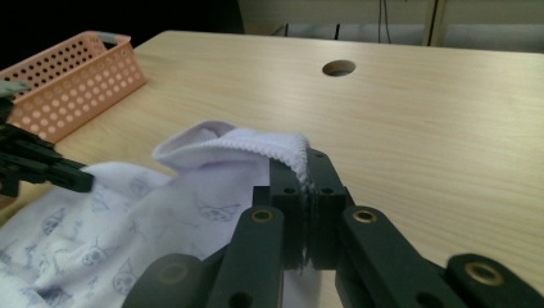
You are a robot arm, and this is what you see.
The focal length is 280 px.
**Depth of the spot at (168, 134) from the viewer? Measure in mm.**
392

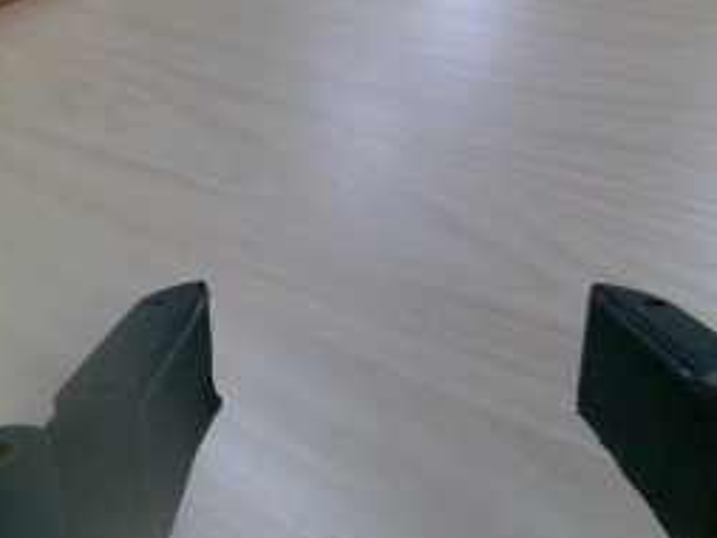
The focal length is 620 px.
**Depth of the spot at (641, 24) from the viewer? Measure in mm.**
312

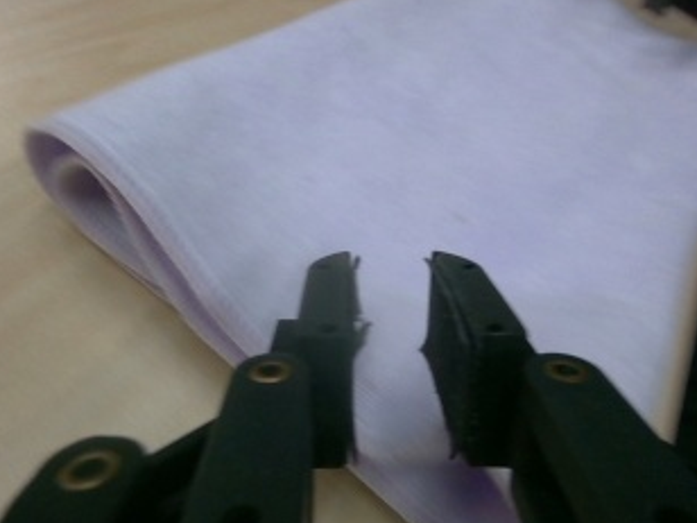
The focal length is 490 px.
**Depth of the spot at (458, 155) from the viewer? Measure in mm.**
215

